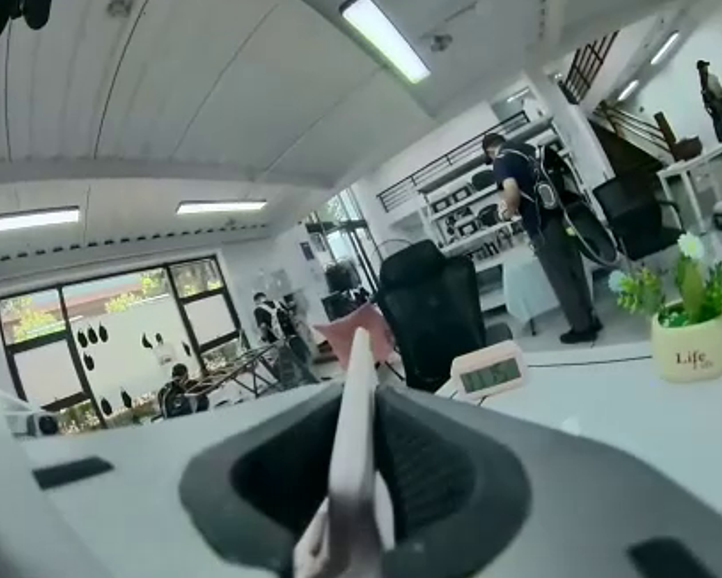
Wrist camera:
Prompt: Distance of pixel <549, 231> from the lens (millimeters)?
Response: Roughly 1478 millimeters.

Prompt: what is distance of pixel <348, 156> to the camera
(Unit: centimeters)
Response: It's 357.6 centimeters away.

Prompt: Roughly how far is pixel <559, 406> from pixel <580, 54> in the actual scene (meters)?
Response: Somewhere around 7.276 meters.

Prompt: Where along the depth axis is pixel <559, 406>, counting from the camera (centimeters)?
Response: Depth: 33.6 centimeters.

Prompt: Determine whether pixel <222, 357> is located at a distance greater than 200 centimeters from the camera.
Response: Yes

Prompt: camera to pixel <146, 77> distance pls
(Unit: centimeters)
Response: Approximately 115.1 centimeters.

